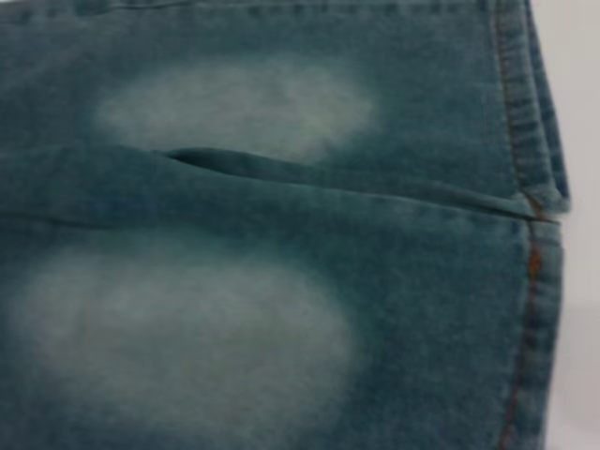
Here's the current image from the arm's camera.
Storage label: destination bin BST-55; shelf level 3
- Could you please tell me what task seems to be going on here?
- Possibly handling or folding clothing
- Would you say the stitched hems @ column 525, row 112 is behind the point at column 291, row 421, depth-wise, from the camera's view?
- Yep.
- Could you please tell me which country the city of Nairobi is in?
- Kenya
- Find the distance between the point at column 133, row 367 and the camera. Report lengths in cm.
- 26.6cm.
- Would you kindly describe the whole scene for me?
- A blue denim garment, which looks like a pair of trousers, lies flat on a pale surface. Two large faded patches stand out on the fabric, and the hemmed ends are towards the right. The image is rather blurry.
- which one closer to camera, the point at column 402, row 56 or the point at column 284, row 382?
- The point at column 284, row 382.
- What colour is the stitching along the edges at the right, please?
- Orange-brown
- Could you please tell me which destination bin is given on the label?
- BST-55
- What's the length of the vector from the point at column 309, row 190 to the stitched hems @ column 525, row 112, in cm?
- 12.7cm.
